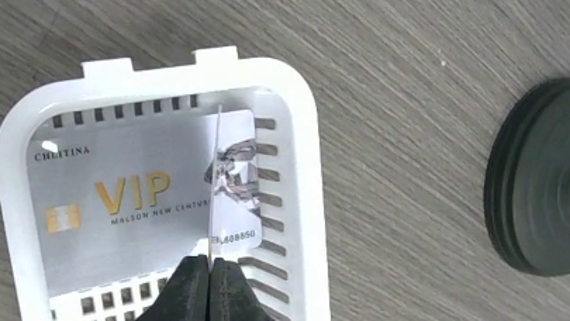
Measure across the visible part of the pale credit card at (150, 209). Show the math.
Actual span ≈ 5.4 cm
Endpoints: (136, 123), (161, 269)
Span in pixels = √((161 - 136)² + (269 - 123)²) = 148 px
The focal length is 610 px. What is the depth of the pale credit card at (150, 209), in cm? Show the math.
Depth = focal length × actual span / span in pixels = 610 × 5.4 / 148 = 22.3 cm
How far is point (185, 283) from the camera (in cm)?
12.0
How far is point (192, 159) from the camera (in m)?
0.219
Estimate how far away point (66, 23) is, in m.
0.205
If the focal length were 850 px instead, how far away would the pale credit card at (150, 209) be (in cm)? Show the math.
Depth = focal length × actual span / span in pixels = 850 × 5.4 / 148 = 31.0 cm
